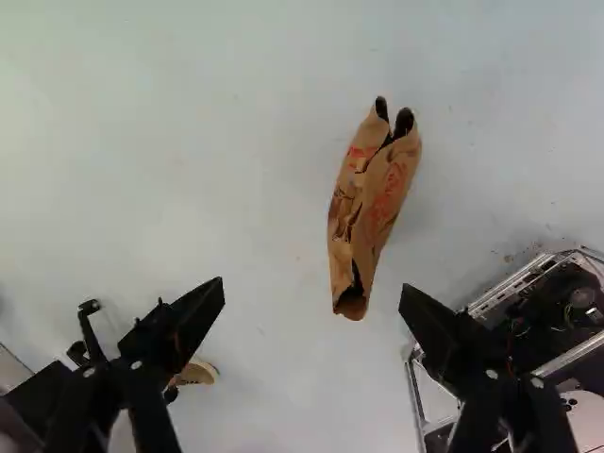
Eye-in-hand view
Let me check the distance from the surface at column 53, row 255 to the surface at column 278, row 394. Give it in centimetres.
126.0 centimetres

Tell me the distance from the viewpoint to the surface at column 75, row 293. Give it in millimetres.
1110 millimetres

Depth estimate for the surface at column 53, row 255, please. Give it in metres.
1.064 metres

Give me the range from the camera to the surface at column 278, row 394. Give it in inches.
39.4 inches

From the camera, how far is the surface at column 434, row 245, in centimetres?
66.9 centimetres

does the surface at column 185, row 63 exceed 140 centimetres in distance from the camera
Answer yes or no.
no

